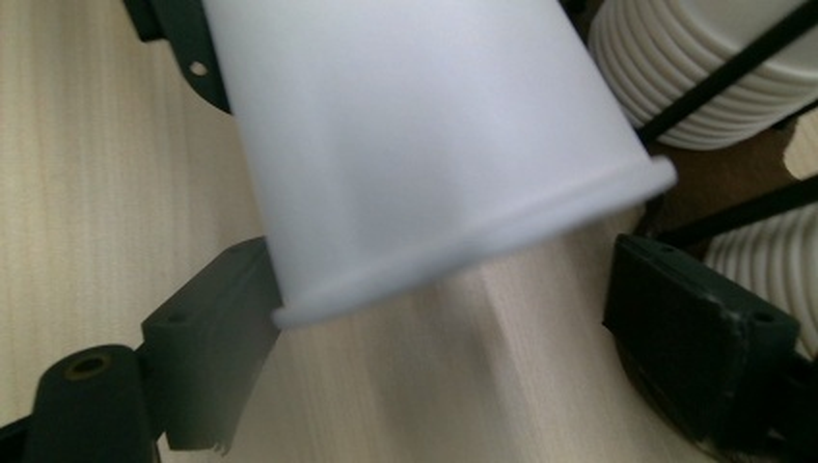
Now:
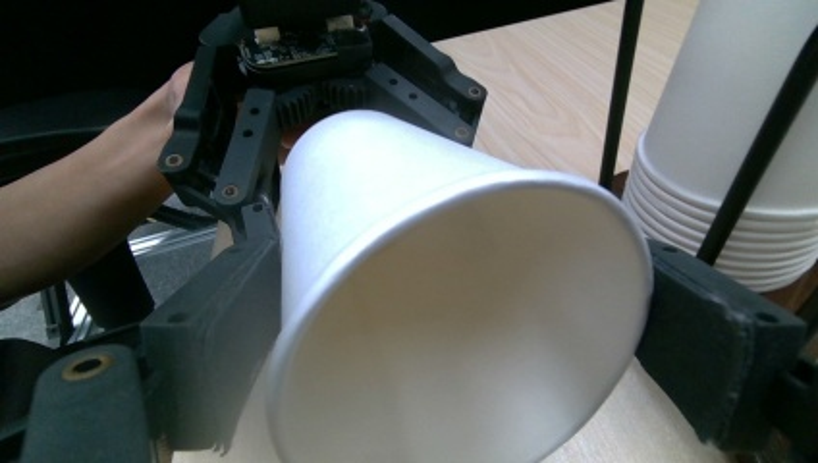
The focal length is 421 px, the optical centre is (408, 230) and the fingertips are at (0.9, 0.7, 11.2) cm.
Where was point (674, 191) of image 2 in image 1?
[687, 18]
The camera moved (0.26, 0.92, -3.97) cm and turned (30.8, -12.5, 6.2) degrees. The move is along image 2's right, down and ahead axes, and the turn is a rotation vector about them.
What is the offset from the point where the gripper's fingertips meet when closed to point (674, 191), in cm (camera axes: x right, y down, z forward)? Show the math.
Same point in image 1: (687, 18)
Lens distortion: small
Without the rotation = (687, 18) rotated by (-30.8, 12.5, -6.2) degrees = (775, 213)
Disparity in x = 775 - 674 = 101 px
Pixels from centre = 775 - 408 = 367 px
Depth = (focal length * move right - pixels from centre * move ahead) / disparity = (421 * 0.26 - 367 * (-3.97)) / 101 = (109.46 - (-1456.99)) / 101 = 1566.45 / 101 = 15.5 cm
Right of the camera = (x - centre x) * depth / focal length = (674 - 408) * 15.5 / 421 = 9.8 cm
Down from the camera = (y - centre y) * depth / focal length = (191 - 230) * 15.5 / 421 = -1.4 cm
From the fingertips = (right, down, depth) - fingertips = (9.8, -1.4, 15.5) - (0.9, 0.7, 11.2) = (8.9, -2.1, 4.3) cm
Between the fingers? no
